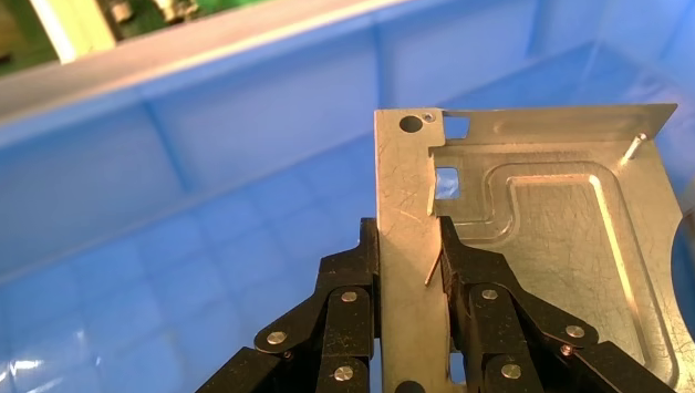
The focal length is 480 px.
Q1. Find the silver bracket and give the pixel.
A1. (545,230)

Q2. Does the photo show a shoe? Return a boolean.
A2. false

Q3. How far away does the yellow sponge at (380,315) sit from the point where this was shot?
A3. I don't see a yellow sponge.

